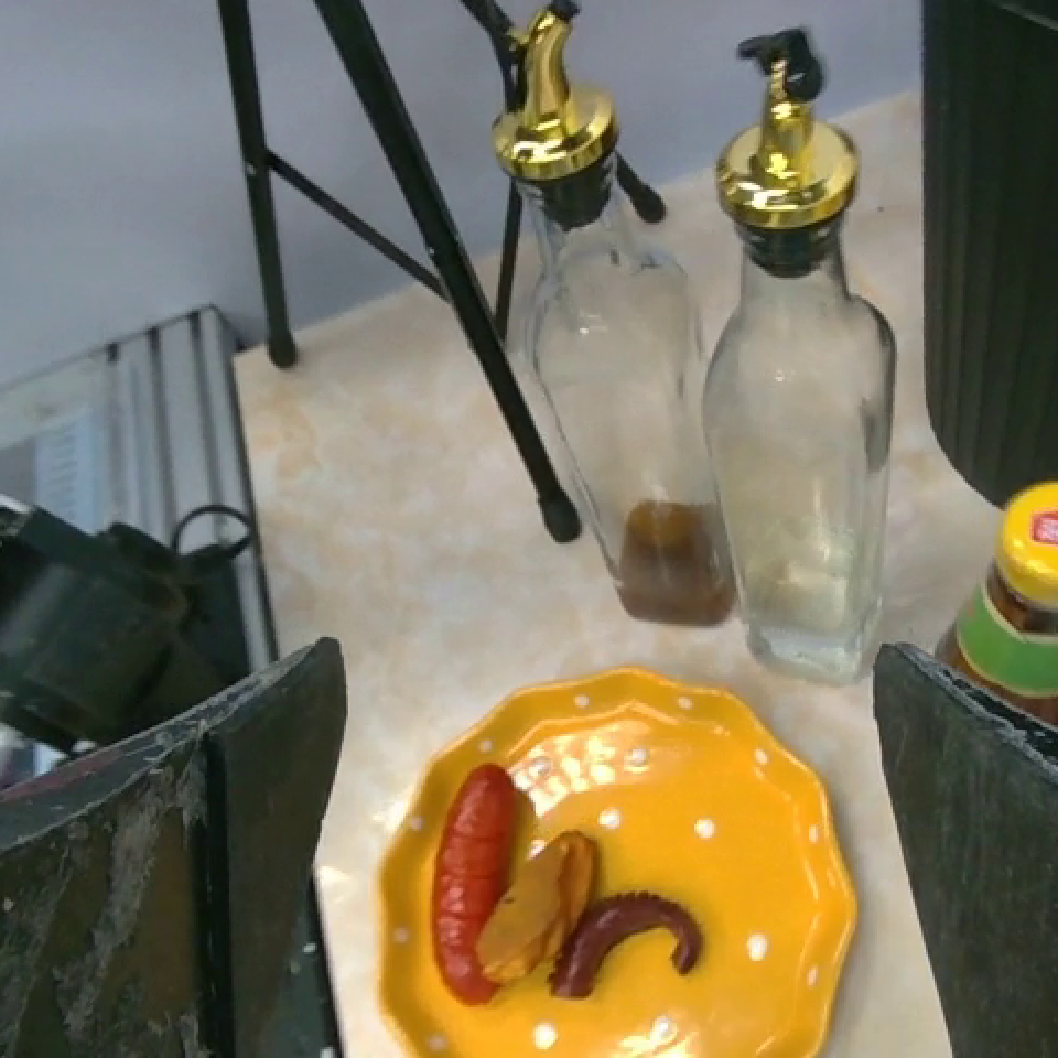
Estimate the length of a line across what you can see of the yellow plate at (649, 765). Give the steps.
True size ≈ 19.2 cm
Opposite edges: (382, 864), (843, 864)
Size in pixels = 843 - 382 = 461 px
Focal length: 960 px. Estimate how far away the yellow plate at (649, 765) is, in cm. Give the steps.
Distance = focal length × true size / size in pixels = 960 × 19.2 / 461 = 40.0 cm
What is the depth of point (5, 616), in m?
0.355
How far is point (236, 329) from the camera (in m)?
0.668
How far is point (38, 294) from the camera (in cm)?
60.6
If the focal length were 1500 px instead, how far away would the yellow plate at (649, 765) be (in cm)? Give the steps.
Distance = focal length × true size / size in pixels = 1500 × 19.2 / 461 = 62.5 cm
